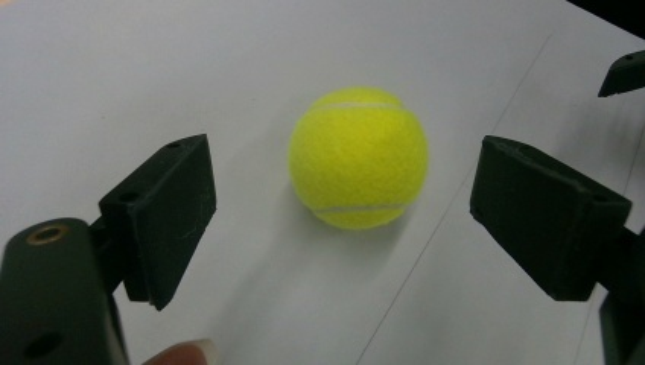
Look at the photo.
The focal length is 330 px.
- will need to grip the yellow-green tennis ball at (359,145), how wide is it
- I'd estimate 60 millimetres.
